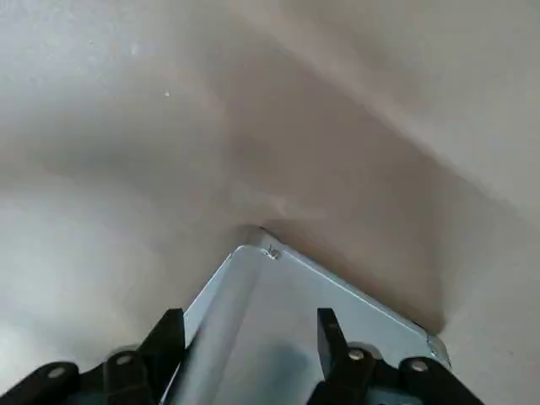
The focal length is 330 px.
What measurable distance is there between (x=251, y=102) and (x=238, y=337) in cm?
11.3

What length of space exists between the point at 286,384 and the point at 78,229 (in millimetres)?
206

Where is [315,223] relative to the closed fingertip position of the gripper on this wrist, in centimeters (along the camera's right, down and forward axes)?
(3.5, -4.3, 4.4)

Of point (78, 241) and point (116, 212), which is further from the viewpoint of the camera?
point (78, 241)

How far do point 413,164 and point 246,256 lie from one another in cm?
9.9

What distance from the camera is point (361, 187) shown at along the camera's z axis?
0.591ft

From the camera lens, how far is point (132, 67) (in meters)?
0.173

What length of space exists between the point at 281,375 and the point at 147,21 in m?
0.174

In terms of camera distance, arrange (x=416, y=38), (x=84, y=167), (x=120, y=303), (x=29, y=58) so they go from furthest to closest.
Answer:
(x=120, y=303), (x=84, y=167), (x=29, y=58), (x=416, y=38)

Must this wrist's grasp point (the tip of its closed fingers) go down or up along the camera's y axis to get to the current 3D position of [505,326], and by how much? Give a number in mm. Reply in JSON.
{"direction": "down", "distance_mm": 25}

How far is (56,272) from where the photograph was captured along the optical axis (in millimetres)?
295

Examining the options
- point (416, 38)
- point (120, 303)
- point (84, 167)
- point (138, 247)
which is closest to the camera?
point (416, 38)

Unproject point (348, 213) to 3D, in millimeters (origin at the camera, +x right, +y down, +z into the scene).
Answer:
(45, 5, 191)

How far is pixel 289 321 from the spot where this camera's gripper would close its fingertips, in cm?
1.8

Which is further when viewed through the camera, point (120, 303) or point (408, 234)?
point (120, 303)

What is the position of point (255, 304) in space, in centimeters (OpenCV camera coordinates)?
(-0.7, 4.7, 15.3)

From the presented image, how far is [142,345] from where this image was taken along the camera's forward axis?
11.4cm

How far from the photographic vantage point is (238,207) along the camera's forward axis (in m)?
0.207

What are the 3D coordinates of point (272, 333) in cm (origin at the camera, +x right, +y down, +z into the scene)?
(0.1, 5.8, 14.7)

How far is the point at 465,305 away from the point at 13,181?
32.9 cm

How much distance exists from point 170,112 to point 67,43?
0.064m

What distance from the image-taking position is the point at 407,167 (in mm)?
168

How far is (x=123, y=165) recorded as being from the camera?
0.688ft

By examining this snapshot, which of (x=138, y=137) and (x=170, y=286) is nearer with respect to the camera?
(x=138, y=137)

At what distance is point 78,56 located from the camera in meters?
0.176

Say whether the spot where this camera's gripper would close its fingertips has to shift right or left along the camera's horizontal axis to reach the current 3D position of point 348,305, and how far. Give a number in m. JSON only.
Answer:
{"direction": "right", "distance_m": 0.054}

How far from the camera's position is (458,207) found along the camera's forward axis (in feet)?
0.570
